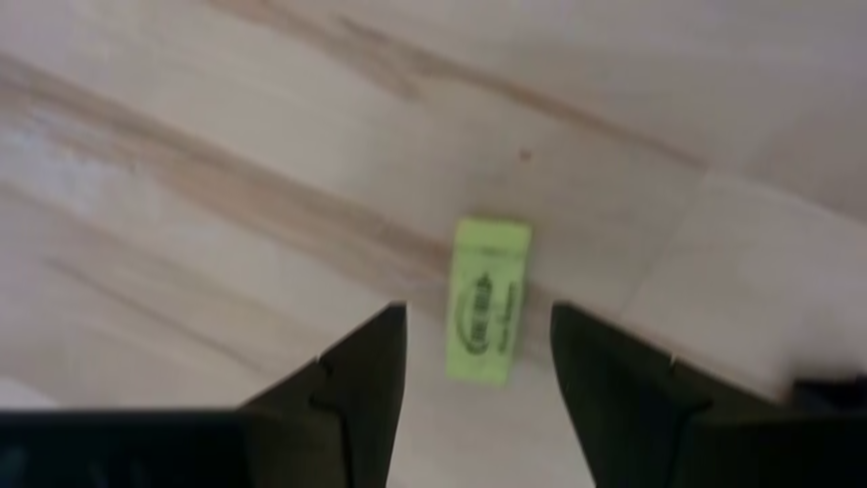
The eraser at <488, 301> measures 2 cm across.
